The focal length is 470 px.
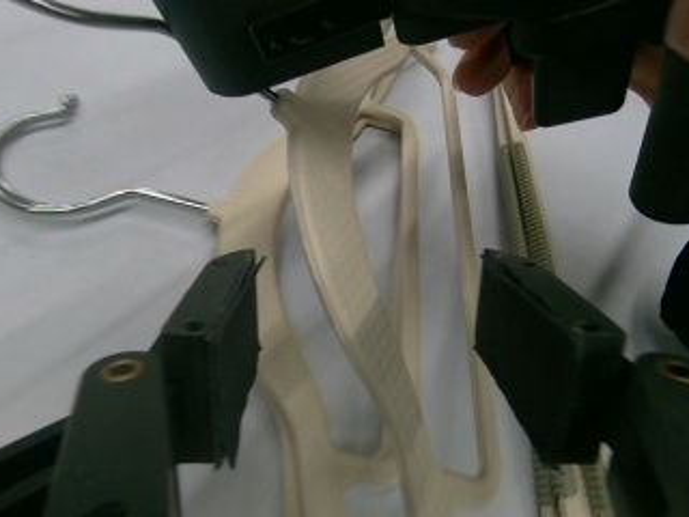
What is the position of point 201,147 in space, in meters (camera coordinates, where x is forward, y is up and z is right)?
(0.180, 0.044, -0.056)

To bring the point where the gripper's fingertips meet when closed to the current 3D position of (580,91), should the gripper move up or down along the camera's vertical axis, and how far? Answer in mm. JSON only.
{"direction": "up", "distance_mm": 42}

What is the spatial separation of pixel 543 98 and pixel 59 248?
142mm

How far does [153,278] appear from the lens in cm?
14.7

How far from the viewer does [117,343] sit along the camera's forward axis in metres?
0.133

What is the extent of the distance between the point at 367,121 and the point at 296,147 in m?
0.109

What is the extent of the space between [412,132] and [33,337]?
0.554 feet

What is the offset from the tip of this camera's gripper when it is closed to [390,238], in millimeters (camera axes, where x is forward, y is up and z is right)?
(70, 15, 14)

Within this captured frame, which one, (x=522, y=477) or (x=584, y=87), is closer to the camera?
(x=584, y=87)

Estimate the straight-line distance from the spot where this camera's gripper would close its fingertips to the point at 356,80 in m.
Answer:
0.060

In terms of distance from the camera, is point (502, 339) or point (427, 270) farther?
point (427, 270)

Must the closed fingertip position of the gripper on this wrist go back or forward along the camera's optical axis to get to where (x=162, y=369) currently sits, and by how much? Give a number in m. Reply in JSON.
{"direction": "back", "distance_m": 0.047}

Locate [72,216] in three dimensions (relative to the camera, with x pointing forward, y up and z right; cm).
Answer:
(15.0, 1.4, -9.0)

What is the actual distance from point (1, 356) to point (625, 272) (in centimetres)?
23.6

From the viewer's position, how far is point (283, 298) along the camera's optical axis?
0.156m

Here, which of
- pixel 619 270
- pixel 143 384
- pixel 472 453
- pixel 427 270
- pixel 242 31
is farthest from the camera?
pixel 619 270

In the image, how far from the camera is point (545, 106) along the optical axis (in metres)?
0.102

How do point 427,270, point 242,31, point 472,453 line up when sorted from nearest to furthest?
point 242,31 → point 472,453 → point 427,270

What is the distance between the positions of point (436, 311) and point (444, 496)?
0.218 feet

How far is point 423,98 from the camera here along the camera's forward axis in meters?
0.239

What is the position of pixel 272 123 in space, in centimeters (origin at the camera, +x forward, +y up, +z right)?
(19.9, 5.8, -3.1)

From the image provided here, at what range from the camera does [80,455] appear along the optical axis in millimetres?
51

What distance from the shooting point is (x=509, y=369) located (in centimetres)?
8.7

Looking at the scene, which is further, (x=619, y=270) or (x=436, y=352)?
(x=619, y=270)

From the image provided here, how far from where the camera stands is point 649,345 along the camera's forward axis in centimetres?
19.3

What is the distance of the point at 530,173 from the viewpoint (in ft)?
0.730

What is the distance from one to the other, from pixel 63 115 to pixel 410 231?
14.0 cm
